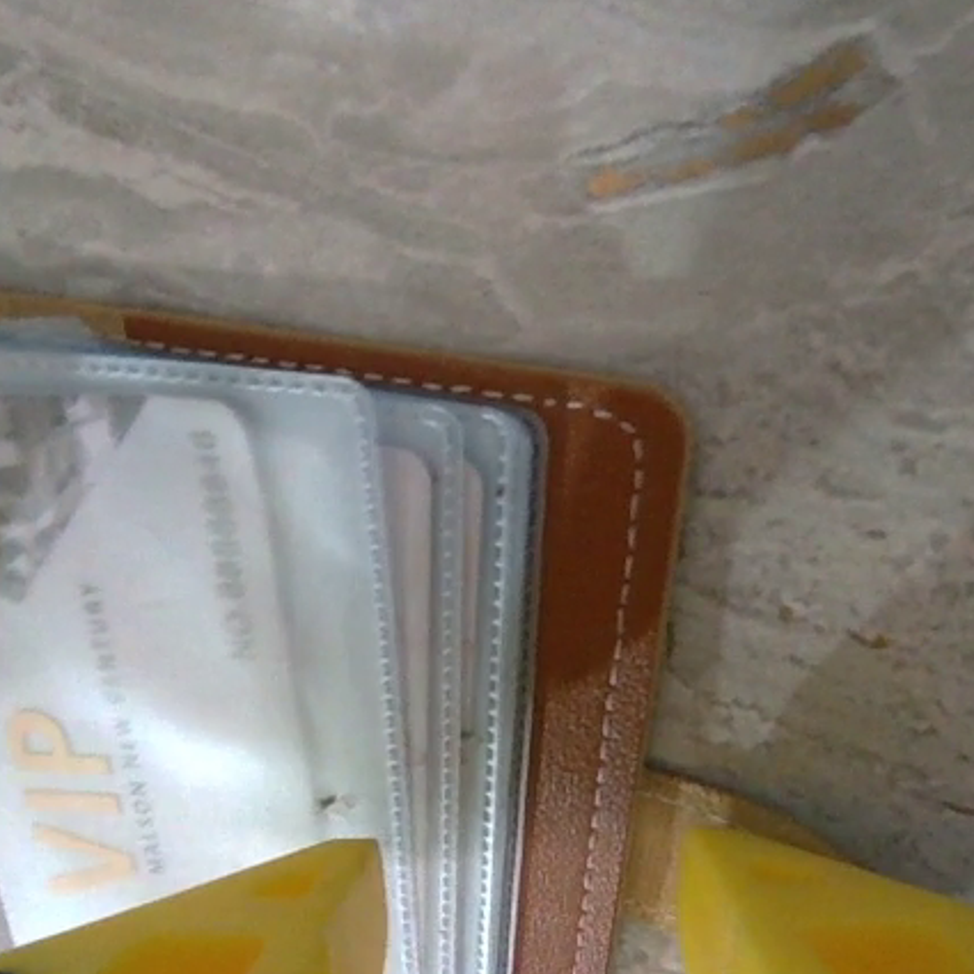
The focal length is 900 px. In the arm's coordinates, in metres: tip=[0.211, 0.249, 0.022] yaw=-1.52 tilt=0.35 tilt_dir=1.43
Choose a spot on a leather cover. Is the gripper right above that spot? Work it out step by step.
Leather cover: at (615, 431)
Spot straight below the gripper: (553, 833)
Error right in the image ≈ 0.006 m
Error up in the image ≈ 0.047 m
Image right, in the arm's axes = (cos(yaw), sin(yaw)) = (cos(-1.52), sin(-1.52)) = (0.051, -0.999)
Image up, in the arm's axes = (-sin(yaw), cos(yaw)) = (0.999, 0.051)
Move = error right × image right + error up × image up = 0.006 × (0.051, -0.999) + 0.047 × (0.999, 0.051) = (0.047, -0.004) m
New position = tip + move = (0.211, 0.249) + (0.047, -0.004) = (0.258, 0.245) m
Length of the move = √(0.047² + (-0.004)²) = 0.047 m
Lined up (within 0.02 m)? 0.047 ≥ 0.02, so no
